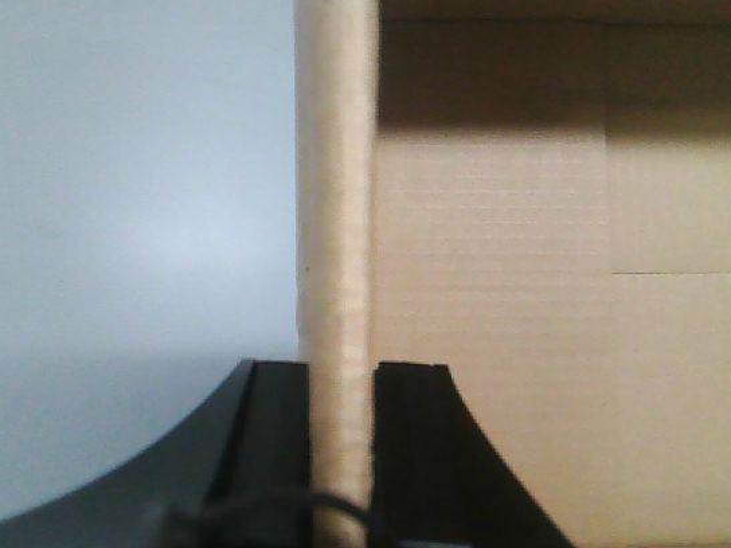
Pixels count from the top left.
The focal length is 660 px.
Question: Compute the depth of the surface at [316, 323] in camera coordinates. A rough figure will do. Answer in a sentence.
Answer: In camera coordinates, the surface at [316, 323] has a depth of 10 centimetres.

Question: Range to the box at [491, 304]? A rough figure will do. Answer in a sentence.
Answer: From the viewpoint of this photo, the box at [491, 304] is 31 centimetres away.

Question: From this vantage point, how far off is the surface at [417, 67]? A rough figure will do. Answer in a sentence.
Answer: The camera is separated from the surface at [417, 67] by 32 centimetres.

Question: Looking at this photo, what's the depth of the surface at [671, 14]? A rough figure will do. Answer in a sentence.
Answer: The camera sees the surface at [671, 14] at a depth of 33 centimetres.

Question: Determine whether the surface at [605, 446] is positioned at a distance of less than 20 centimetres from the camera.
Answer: nope

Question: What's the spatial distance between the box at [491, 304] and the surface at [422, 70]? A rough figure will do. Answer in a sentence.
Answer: The box at [491, 304] and the surface at [422, 70] sit about 12 centimetres from each other.

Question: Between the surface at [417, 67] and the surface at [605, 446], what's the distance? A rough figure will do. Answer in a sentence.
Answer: The straight-line distance between the surface at [417, 67] and the surface at [605, 446] is 20 centimetres.

